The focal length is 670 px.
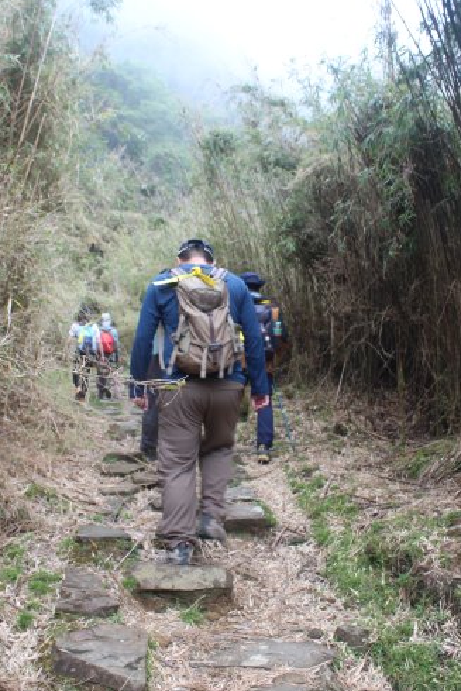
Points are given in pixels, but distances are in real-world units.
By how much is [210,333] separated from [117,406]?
15.8 ft

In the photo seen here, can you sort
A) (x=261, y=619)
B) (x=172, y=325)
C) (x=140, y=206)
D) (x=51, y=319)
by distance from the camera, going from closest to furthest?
(x=261, y=619) → (x=172, y=325) → (x=51, y=319) → (x=140, y=206)

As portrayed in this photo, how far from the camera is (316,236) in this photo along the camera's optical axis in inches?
245

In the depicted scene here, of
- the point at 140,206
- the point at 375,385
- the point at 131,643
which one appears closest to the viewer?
the point at 131,643

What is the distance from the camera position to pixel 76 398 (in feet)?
13.3

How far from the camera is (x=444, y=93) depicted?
318 centimetres

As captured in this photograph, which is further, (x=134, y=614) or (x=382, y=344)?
(x=382, y=344)

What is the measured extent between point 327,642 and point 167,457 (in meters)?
1.14

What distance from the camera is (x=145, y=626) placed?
253cm

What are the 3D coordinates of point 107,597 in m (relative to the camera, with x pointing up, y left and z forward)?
(-0.97, 0.47, 2.60)

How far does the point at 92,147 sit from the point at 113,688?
621 centimetres

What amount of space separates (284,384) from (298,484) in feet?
10.9

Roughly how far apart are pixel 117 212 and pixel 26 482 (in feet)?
32.2

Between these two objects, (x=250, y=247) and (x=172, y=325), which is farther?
(x=250, y=247)

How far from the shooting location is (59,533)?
10.6 ft

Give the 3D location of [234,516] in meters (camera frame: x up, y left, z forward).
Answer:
(-0.94, -0.02, 3.70)

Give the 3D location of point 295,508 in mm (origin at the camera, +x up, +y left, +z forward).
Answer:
(-988, -393, 4097)

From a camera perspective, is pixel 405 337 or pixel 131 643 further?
pixel 405 337

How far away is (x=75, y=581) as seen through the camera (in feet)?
8.91

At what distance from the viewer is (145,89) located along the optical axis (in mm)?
24859

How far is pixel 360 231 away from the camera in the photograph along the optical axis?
17.2ft

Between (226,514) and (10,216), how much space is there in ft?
6.01

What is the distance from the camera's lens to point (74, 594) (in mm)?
2603
